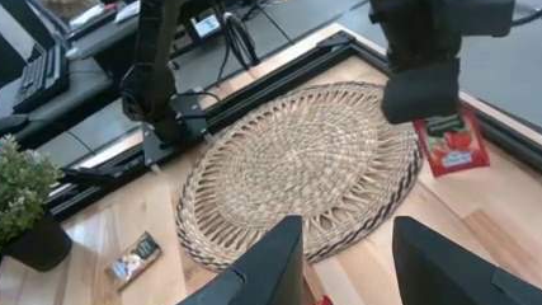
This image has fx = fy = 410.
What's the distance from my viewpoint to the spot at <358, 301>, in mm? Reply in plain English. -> The z-distance from the camera to the spot at <358, 301> is 393mm.
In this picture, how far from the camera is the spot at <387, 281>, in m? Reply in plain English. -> The distance from the camera to the spot at <387, 281> is 0.395m.
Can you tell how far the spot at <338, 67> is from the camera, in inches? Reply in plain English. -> Seen from the camera, the spot at <338, 67> lies at a depth of 29.5in.
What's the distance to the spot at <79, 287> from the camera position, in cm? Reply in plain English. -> In camera coordinates, the spot at <79, 287> has a depth of 59.7cm.
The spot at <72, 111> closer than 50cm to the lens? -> No
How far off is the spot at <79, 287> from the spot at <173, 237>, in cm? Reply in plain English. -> The Euclidean distance from the spot at <173, 237> to the spot at <79, 287> measures 14.9cm.
